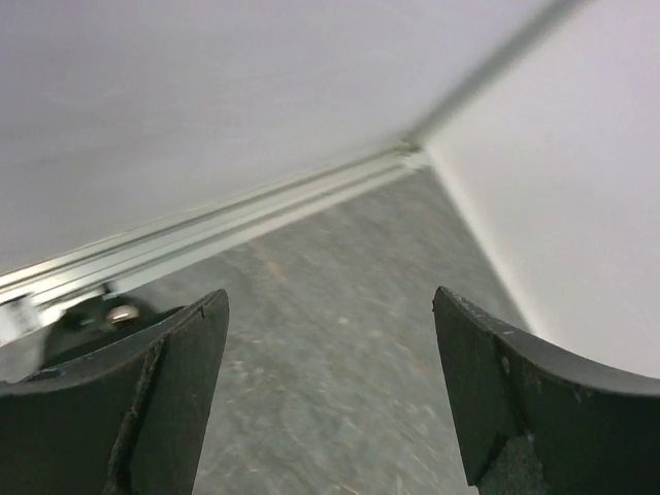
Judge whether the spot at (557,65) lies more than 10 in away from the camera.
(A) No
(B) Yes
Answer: B
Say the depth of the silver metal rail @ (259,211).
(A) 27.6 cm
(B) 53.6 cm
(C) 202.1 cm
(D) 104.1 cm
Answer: B
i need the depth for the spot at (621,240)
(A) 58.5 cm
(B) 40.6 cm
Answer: A
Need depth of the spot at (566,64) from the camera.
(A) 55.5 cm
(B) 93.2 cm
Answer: A
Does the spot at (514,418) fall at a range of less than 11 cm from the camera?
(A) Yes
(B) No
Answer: A
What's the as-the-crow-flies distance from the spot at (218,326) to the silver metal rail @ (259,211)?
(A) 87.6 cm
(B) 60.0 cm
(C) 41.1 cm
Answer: C
